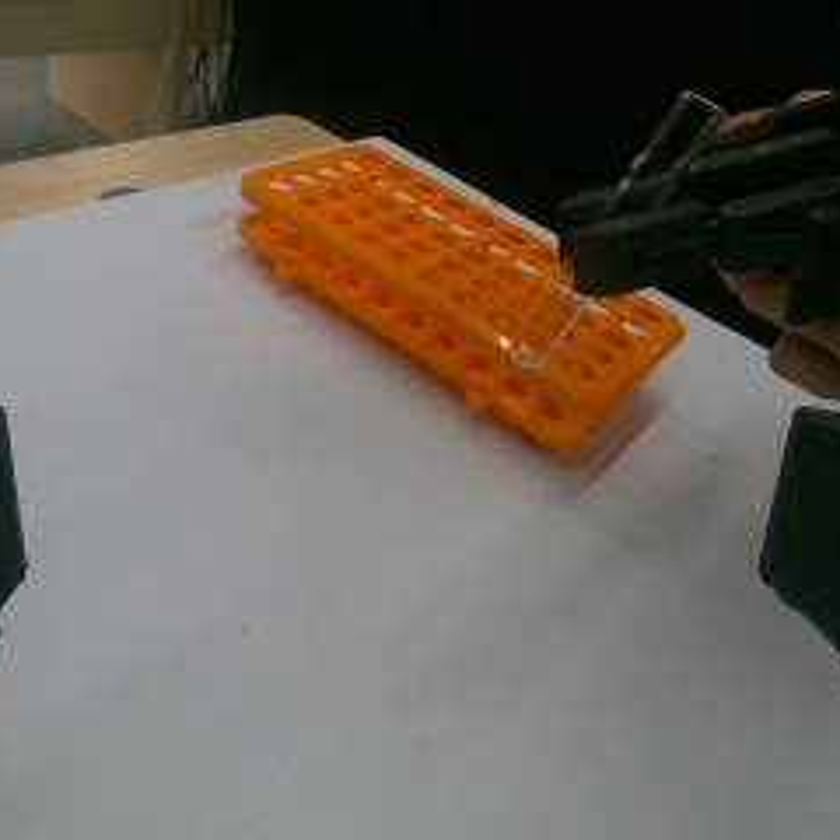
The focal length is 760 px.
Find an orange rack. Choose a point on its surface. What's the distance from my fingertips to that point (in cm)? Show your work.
Where the fingertips would meet: at (378, 433), depth ≈ 11.2 cm
Orange rack: at (365, 232), depth ≈ 42.2 cm
Ahead = object depth - fingertip depth = 42.2 - 11.2 = 31.0 cm
Right of the fingertips ≈ 2.0 cm
Down from the fingertips ≈ -10.6 cm
Distance = √(ahead² + right² + down²) = √(31.0² + 2.0² + (-10.6)²) = 32.8 cm
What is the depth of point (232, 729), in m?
0.247
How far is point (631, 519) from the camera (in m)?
0.363
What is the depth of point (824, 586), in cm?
8.4
